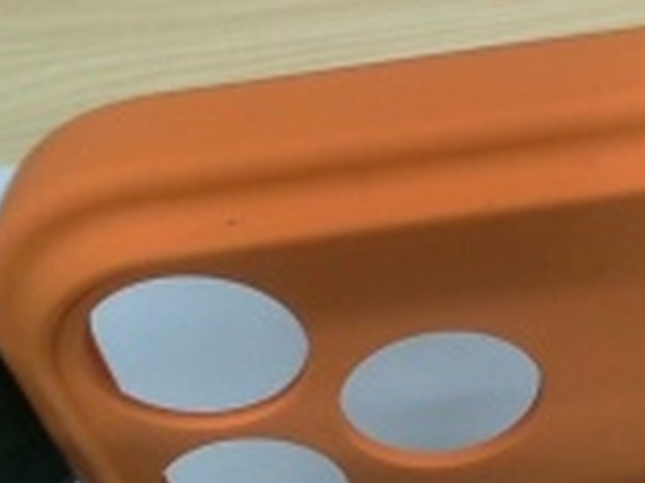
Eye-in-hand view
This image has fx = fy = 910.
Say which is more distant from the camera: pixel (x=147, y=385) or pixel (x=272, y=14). pixel (x=272, y=14)
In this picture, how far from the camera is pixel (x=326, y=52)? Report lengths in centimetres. 27.7cm
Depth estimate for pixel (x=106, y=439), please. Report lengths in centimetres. 7.2cm
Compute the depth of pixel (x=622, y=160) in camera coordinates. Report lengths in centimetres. 6.2cm
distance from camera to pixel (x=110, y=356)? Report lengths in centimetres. 22.7cm
